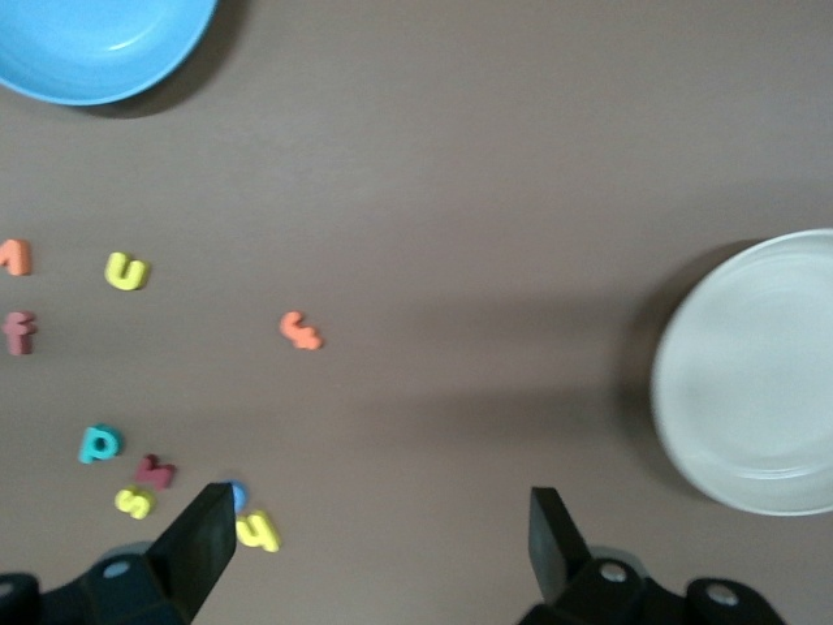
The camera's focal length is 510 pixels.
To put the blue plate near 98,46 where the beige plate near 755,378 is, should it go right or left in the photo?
right
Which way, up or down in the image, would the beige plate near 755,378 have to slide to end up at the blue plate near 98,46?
up
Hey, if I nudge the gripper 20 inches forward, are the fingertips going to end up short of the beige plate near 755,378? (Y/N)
N
